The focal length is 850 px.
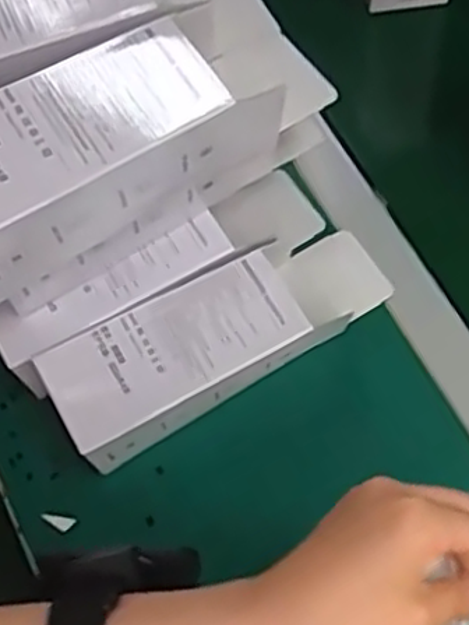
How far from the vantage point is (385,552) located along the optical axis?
31.5 cm

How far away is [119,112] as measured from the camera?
1.478 ft

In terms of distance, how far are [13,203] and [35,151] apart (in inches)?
1.22

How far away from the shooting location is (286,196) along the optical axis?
65.8cm

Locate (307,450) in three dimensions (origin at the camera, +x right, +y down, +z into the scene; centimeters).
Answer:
(5.1, 9.5, 57.3)

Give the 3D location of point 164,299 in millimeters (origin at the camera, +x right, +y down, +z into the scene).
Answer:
(-44, -7, 561)

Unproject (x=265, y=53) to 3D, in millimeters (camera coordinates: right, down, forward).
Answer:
(22, -164, 555)

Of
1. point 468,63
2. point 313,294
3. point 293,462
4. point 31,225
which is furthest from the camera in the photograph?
point 468,63

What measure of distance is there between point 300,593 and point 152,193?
0.25 m

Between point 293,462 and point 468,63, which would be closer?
point 293,462

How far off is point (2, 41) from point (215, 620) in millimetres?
320

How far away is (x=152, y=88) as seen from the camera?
458 mm

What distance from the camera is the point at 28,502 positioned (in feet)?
1.91

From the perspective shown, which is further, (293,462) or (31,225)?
(293,462)

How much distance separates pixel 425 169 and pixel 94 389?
478 mm

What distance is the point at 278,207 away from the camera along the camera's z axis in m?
0.65

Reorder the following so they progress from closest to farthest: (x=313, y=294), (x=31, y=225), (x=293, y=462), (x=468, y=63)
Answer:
(x=31, y=225) < (x=293, y=462) < (x=313, y=294) < (x=468, y=63)

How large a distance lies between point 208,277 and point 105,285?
66 millimetres

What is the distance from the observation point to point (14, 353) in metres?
0.55

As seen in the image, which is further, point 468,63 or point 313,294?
point 468,63

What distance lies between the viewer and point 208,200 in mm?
577

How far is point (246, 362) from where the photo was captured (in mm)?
536

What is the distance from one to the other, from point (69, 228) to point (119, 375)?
0.356 feet
